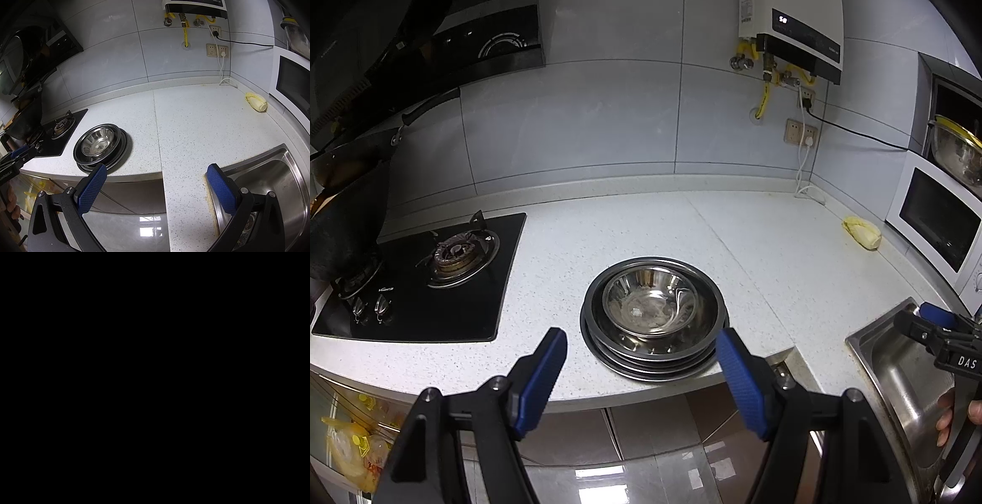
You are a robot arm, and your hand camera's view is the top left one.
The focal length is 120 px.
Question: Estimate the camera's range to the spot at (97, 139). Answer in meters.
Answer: 0.393 m

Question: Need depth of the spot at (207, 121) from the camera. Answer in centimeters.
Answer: 39.7 cm

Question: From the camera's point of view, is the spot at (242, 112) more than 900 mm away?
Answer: No

